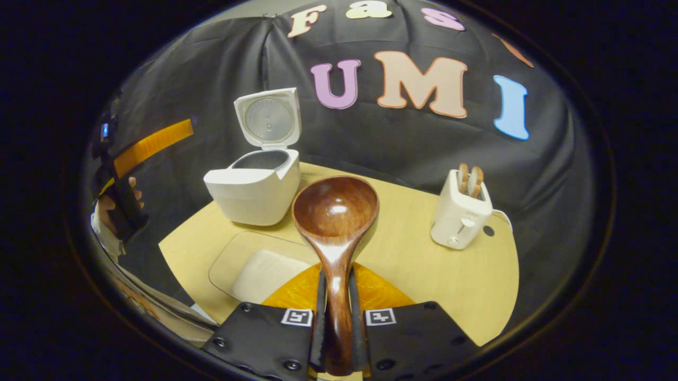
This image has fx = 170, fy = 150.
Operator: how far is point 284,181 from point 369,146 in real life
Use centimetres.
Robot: About 47 centimetres.
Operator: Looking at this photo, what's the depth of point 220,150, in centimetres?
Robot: About 72 centimetres.
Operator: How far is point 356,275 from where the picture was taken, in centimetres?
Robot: About 11 centimetres.
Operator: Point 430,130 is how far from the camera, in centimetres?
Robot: About 56 centimetres.
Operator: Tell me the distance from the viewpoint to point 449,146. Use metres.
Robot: About 0.55 metres.
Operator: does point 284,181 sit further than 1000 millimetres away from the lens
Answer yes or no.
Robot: No.
